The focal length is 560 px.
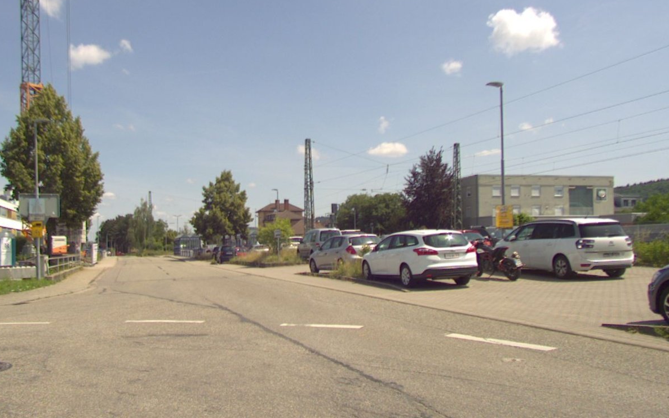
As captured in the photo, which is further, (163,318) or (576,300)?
(576,300)

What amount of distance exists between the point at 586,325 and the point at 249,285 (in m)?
12.9

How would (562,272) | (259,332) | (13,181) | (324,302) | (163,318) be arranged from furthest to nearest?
(13,181)
(562,272)
(324,302)
(163,318)
(259,332)

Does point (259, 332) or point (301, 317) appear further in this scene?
point (301, 317)

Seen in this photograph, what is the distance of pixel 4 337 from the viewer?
8421mm

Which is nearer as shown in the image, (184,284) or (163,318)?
(163,318)

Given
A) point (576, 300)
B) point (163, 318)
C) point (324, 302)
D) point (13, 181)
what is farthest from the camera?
point (13, 181)

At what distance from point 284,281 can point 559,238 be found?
8.97 meters

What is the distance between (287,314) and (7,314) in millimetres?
6742

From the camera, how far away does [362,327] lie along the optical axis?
375 inches

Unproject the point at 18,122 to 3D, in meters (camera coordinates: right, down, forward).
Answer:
(-19.66, -5.34, 32.85)

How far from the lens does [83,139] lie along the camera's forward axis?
34.9m

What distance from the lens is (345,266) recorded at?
63.0 feet

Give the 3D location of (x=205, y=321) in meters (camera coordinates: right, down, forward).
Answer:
(-2.44, 2.08, 10.34)

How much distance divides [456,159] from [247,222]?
22472mm

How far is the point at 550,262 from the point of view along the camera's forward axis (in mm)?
17109

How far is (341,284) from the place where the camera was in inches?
695

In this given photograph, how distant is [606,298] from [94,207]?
97.1ft

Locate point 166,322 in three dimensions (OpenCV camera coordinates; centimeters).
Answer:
(-321, 211, 1034)

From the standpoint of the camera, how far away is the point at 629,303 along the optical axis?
460 inches

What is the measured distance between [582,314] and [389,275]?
6657mm

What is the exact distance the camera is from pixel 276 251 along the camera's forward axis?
105 ft

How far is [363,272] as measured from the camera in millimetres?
17552
